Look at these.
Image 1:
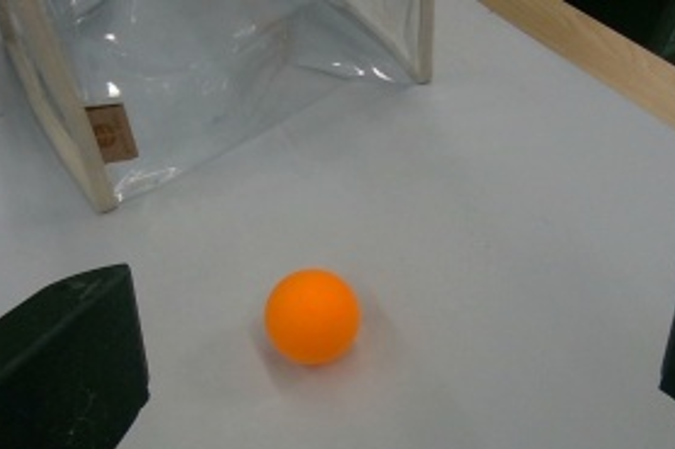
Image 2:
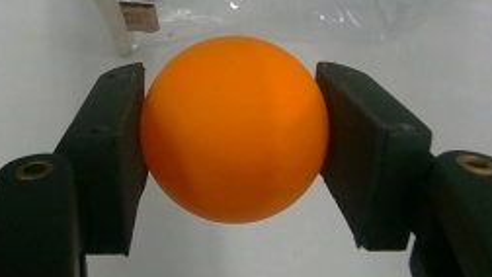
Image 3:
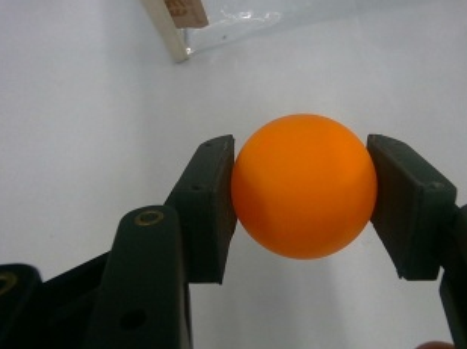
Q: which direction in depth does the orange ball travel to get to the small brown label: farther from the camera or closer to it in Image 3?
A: farther
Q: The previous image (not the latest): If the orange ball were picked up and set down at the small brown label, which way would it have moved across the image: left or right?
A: left
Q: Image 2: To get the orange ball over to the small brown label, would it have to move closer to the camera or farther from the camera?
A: farther
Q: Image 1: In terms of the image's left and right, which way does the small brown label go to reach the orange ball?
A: right
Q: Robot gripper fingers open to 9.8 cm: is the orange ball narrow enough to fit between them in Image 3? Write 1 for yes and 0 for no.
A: 1
